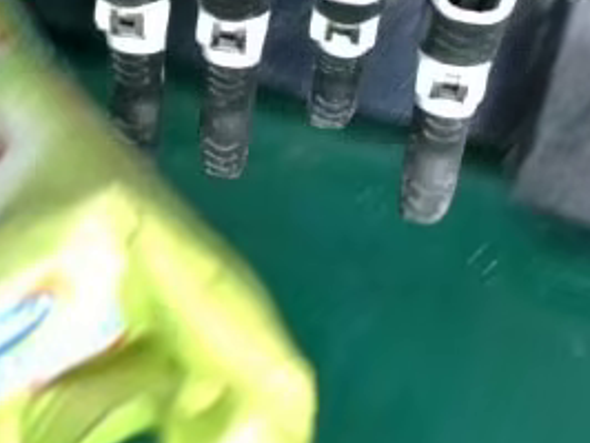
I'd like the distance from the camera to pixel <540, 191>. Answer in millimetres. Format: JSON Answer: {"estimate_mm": 209}
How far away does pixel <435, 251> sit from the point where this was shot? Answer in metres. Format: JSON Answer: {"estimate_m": 0.208}
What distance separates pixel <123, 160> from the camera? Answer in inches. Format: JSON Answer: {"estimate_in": 4.7}
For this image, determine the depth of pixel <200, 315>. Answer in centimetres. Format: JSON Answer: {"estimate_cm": 10.7}
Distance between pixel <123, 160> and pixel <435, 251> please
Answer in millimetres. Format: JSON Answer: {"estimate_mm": 109}
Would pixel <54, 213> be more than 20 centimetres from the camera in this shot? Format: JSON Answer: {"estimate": false}
